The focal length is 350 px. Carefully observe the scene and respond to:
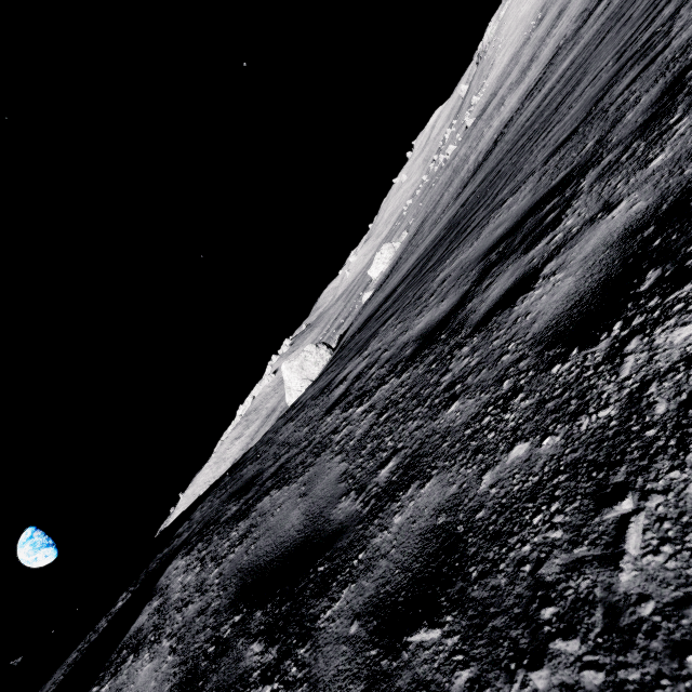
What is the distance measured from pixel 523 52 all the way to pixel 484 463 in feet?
259

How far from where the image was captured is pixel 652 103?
2.91 m

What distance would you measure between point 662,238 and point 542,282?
74 centimetres

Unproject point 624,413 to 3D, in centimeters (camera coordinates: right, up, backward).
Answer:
(83, -20, -103)

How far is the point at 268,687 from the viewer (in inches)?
56.3

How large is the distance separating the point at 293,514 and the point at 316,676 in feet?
5.76

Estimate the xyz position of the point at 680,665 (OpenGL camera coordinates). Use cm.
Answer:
(55, -53, -57)

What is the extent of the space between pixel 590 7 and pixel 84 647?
136 ft

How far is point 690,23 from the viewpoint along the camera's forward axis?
3809 millimetres

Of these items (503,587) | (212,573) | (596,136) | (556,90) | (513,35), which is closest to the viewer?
(503,587)

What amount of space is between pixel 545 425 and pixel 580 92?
9.84 metres

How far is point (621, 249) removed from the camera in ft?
5.55

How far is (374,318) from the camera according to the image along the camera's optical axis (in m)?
12.5

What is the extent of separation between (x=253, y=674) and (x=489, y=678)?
4.42 ft

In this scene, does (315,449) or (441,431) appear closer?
(441,431)

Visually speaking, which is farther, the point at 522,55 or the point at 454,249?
the point at 522,55

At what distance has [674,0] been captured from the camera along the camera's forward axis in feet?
18.3

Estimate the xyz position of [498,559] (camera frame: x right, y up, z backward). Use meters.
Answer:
(0.45, -0.62, -1.01)

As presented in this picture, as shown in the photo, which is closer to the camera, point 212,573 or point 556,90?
point 212,573

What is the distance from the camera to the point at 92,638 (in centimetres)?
544

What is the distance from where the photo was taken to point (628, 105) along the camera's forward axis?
354 centimetres

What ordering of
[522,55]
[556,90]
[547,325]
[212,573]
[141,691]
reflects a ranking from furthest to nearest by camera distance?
[522,55] > [556,90] > [212,573] > [141,691] > [547,325]

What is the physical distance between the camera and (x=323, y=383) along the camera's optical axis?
8.96 m
